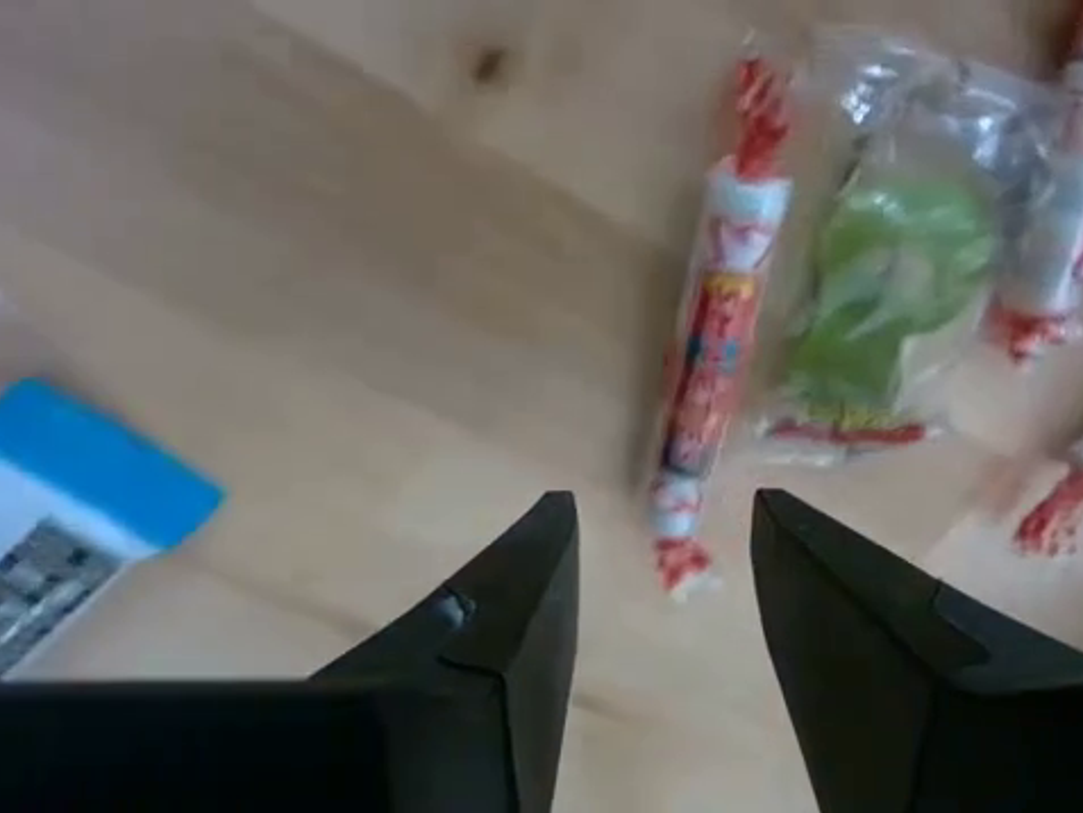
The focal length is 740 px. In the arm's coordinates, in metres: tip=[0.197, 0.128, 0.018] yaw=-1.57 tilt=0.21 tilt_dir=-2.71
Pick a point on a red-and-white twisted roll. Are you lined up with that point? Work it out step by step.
Red-and-white twisted roll: at (714, 364)
Going straight down, the gripper lands at: (663, 445)
Gap right in the picture ~ 0.008 m
Gap up in the picture ~ 0.017 m
Picture right, in the arm's axes = (cos(yaw), sin(yaw)) = (cos(-1.57), sin(-1.57)) = (0.001, -1.000)
Picture up, in the arm's axes = (-sin(yaw), cos(yaw)) = (1.000, 0.001)
Move = gap right * picture right + gap up * picture up = 0.008 * (0.001, -1.000) + 0.017 * (1.000, 0.001) = (0.017, -0.008) m
Goal = tip + move = (0.197, 0.128) + (0.017, -0.008) = (0.214, 0.120) m
Distance to move = sqrt(0.017**2 + (-0.008)**2) = 0.019 m
Lined up (within 0.02 m)? 0.019 < 0.02, so yes
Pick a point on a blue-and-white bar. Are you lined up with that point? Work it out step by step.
Blue-and-white bar: at (28, 523)
Going straight down, the gripper lands at: (663, 445)
Gap right in the picture ~ -0.100 m
Gap up in the picture ~ -0.002 m
Picture right, in the arm's axes = (cos(yaw), sin(yaw)) = (cos(-1.57), sin(-1.57)) = (0.001, -1.000)
Picture up, in the arm's axes = (-sin(yaw), cos(yaw)) = (1.000, 0.001)
Move = gap right * picture right + gap up * picture up = -0.100 * (0.001, -1.000) + (-0.002) * (1.000, 0.001) = (-0.002, 0.100) m
Goal = tip + move = (0.197, 0.128) + (-0.002, 0.100) = (0.195, 0.228) m
Distance to move = sqrt((-0.002)**2 + 0.100**2) = 0.100 m
Lined up (within 0.02 m)? 0.100 >= 0.02, so no
